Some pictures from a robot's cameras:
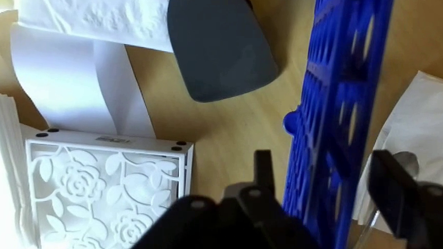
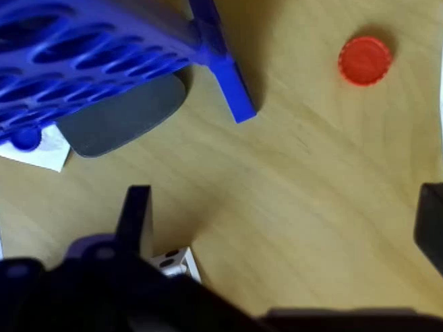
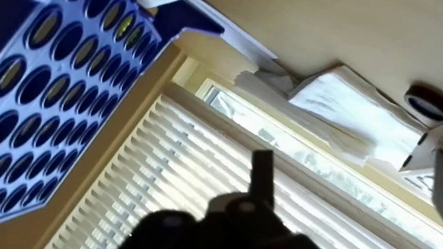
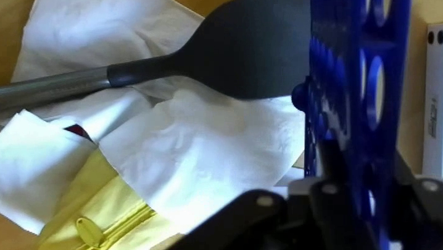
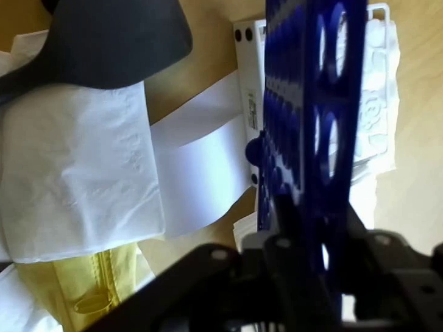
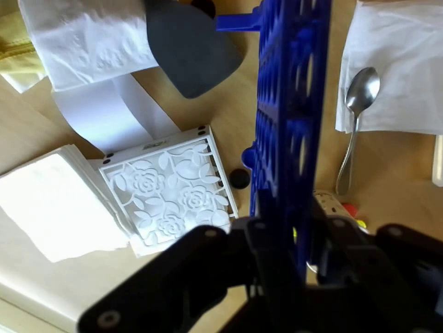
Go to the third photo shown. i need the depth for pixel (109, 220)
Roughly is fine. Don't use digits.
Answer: ninety-two centimetres
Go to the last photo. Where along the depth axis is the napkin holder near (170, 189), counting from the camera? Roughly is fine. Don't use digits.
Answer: forty-nine centimetres
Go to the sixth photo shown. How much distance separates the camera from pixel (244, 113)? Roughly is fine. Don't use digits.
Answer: forty-seven centimetres
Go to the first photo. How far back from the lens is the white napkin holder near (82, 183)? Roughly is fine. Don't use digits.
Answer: forty centimetres
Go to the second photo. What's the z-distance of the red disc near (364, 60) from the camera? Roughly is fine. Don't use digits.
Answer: thirty-two centimetres
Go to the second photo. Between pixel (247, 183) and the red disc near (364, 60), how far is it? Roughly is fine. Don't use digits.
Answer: eleven centimetres
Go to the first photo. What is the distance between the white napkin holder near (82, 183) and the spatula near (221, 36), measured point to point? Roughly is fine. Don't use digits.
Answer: twenty-one centimetres
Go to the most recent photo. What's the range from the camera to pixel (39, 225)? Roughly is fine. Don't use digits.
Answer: fifty-one centimetres
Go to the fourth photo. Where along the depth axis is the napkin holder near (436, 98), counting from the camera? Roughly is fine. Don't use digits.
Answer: thirty-seven centimetres
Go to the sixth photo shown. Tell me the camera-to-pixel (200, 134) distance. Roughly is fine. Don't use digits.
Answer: forty-six centimetres
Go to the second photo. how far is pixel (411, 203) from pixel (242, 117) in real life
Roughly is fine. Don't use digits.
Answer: thirteen centimetres
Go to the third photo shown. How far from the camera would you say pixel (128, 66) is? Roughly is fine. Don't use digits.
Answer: forty-two centimetres
